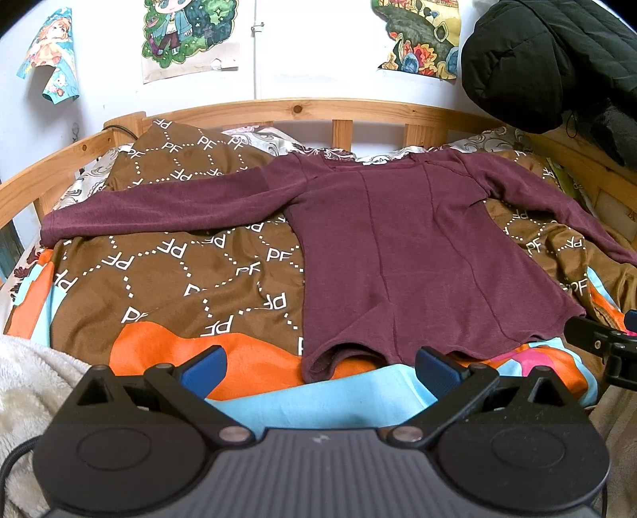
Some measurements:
Comparing the surface at [505, 453] with the surface at [122, 264], the object at greater depth is the surface at [122, 264].
The straight-line distance between the surface at [505, 453] and the surface at [94, 332] is 0.288 meters.
Going straight from the surface at [363, 216] to the surface at [122, 264] covers 0.345 meters.
